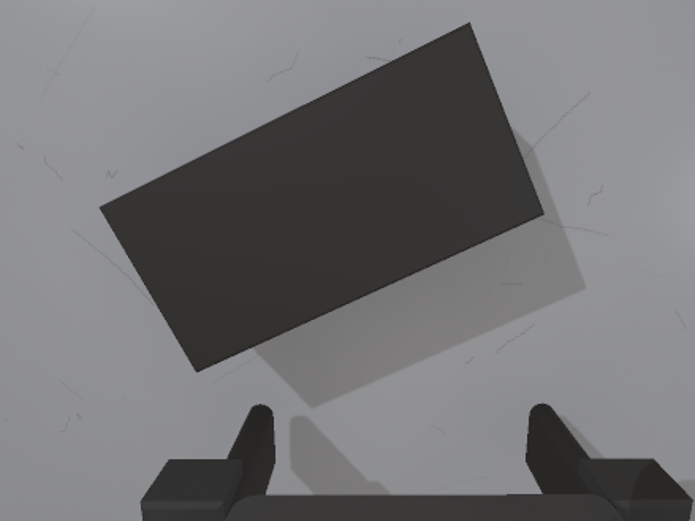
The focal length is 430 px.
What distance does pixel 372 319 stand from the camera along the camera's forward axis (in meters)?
0.140

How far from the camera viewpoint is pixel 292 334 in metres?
0.142

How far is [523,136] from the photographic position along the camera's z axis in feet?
0.414

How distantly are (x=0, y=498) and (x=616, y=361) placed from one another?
0.221 metres

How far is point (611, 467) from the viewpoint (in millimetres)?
97

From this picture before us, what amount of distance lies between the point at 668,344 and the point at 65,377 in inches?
7.98

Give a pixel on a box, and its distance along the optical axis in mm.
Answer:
(328, 201), 101 mm

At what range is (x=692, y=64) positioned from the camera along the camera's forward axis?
0.120 m

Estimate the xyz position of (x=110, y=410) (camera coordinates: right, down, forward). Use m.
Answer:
(-0.081, 0.051, 0.151)

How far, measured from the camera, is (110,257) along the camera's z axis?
0.459 feet

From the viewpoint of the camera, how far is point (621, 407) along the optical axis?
0.142 m

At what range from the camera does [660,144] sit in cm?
12.5

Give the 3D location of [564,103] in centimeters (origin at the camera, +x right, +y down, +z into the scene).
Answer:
(6.5, -4.7, 12.4)

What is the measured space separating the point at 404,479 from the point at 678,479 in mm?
98
